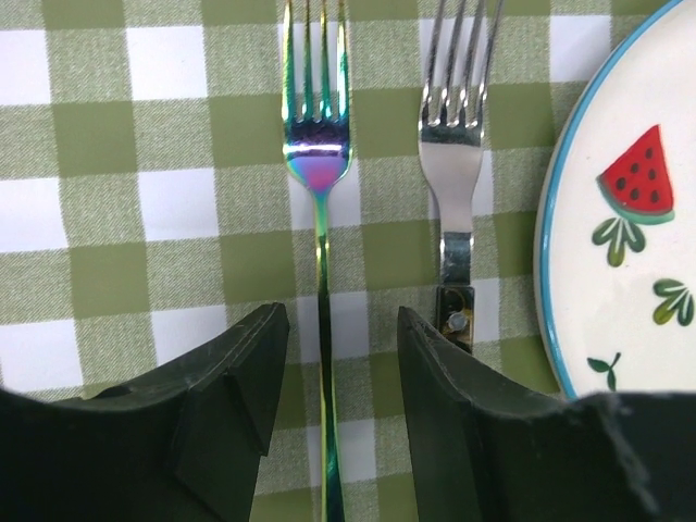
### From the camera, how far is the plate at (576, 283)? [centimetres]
~15.4 centimetres

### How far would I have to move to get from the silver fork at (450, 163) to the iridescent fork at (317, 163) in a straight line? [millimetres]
~48 millimetres

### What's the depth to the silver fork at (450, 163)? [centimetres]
~15.4 centimetres

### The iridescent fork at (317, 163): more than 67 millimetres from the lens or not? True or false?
true

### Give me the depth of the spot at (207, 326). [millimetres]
~149 millimetres

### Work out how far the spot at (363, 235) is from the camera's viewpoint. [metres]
~0.153 metres

